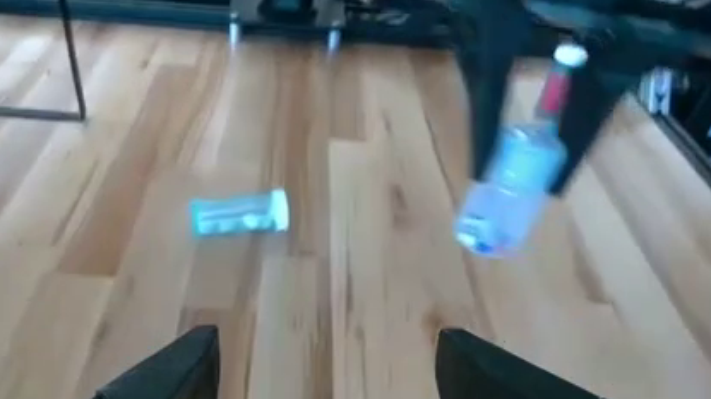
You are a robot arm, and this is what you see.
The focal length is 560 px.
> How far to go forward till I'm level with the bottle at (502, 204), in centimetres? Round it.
17 centimetres
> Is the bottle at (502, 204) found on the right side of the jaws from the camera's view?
yes
